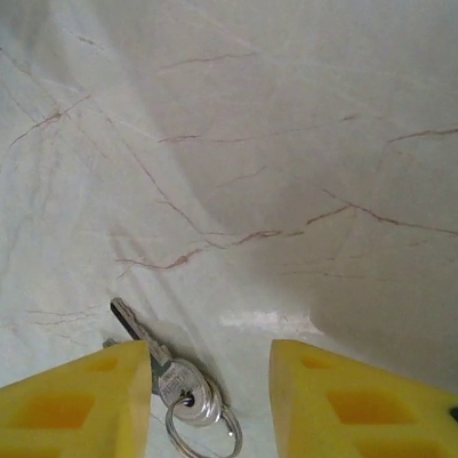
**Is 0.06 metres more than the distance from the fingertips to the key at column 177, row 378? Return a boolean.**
True

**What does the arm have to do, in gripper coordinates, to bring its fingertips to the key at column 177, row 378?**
0.008 metres to the left, then 0.027 metres down, then 0.020 metres forward

